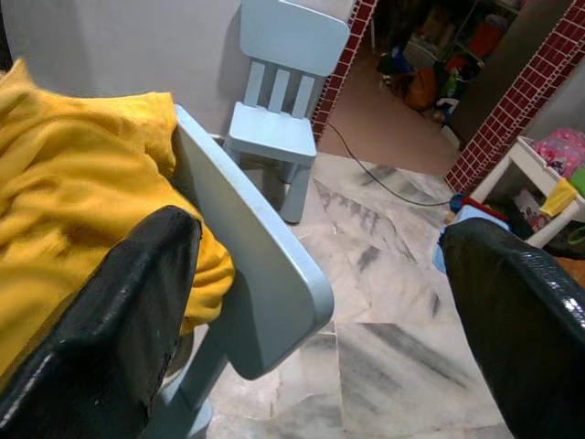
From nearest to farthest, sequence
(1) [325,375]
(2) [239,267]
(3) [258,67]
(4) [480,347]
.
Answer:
(4) [480,347] → (2) [239,267] → (1) [325,375] → (3) [258,67]

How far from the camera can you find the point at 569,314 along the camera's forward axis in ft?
0.200

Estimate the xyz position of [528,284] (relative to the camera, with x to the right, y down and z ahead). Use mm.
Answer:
(43, 13, 68)

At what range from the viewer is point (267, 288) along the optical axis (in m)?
0.387

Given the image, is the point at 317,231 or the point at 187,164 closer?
the point at 187,164

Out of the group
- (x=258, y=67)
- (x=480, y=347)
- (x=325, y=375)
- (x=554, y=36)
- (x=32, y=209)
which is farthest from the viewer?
(x=554, y=36)

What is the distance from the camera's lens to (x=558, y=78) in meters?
1.456

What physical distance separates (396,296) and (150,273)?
49.03 inches

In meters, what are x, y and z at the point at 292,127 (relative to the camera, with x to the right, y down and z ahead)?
(0.003, -0.304, 1.287)

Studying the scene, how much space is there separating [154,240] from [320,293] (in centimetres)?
28.4

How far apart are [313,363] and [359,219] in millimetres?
640

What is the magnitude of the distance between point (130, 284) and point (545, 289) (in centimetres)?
7.3

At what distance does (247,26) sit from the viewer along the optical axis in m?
1.178

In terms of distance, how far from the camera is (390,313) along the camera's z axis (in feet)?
3.850

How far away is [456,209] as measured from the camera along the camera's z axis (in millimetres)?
1689

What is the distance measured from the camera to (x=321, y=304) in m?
0.345

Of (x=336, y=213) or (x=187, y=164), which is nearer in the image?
(x=187, y=164)

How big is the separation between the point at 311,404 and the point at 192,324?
2.243 feet

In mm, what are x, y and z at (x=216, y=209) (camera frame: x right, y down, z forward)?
(-87, -7, 430)

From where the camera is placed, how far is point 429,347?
44.48 inches

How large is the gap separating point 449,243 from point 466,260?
0.034 feet

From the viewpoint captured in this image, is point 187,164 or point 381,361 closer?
point 187,164

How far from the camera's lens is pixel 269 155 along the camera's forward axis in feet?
3.846
